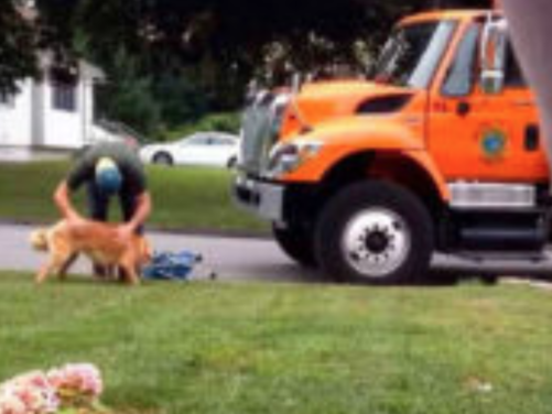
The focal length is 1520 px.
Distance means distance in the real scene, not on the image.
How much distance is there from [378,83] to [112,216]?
21.6 ft

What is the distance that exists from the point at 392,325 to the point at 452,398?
2410 mm

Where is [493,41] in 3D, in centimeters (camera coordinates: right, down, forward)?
(167, -128, 1170)

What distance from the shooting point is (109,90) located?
68.9 m

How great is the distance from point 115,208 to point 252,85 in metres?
13.8

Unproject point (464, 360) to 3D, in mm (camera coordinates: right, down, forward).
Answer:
(892, 728, 7196)

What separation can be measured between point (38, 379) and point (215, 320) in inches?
163

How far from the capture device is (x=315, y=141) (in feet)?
42.4

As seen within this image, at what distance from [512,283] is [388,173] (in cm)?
148

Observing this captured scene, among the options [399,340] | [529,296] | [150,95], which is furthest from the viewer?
[150,95]

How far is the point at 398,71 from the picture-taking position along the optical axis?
44.8ft

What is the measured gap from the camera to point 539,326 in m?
8.87

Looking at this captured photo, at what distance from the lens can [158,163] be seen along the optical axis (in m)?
57.6

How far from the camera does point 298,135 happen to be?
13.2 metres

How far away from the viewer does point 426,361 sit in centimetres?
718

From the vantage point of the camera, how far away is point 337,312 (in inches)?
371

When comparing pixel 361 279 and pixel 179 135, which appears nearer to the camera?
pixel 361 279

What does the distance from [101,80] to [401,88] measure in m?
47.6

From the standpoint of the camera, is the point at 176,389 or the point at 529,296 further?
the point at 529,296

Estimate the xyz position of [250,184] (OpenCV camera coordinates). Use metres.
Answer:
(-0.24, -0.21, 14.20)

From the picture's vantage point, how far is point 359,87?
44.2 ft

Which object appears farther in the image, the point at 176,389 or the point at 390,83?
the point at 390,83

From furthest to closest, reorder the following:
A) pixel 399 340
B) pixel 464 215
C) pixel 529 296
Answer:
pixel 464 215
pixel 529 296
pixel 399 340
